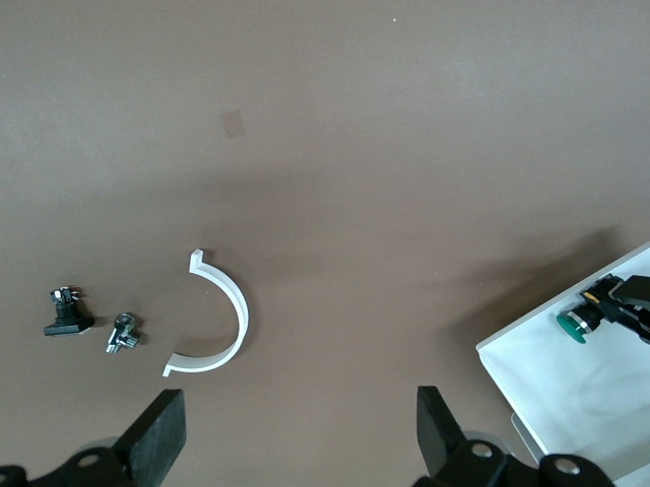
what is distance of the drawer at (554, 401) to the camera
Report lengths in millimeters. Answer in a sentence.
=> The drawer at (554, 401) is at a depth of 494 millimeters.
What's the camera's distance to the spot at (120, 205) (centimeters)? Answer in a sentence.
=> In this image, the depth of the spot at (120, 205) is roughly 50.1 centimeters.
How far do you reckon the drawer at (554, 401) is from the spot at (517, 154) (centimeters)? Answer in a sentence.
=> The straight-line distance between the drawer at (554, 401) and the spot at (517, 154) is 31.3 centimeters.
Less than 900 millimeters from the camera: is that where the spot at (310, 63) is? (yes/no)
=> Yes
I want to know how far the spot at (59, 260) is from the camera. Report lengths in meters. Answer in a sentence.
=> The range from the camera to the spot at (59, 260) is 0.526 meters.
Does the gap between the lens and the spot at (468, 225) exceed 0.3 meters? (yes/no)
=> Yes
